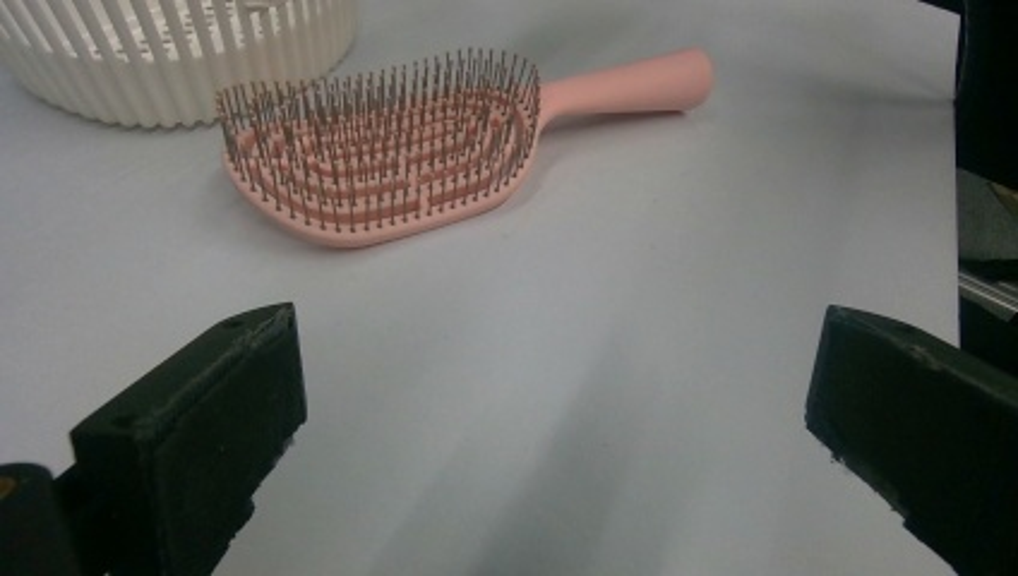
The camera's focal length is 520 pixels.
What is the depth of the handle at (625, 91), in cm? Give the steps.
Physical size ≈ 2.3 cm
Endpoints: (619, 64), (630, 111)
Apparent size = √((630 - 619)² + (111 - 64)²) = 48 px
Distance = focal length · physical size / apparent size = 520 · 2.3 / 48 = 24.9 cm
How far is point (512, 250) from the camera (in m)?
0.200
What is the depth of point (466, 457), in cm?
14.8
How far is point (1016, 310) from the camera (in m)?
1.215
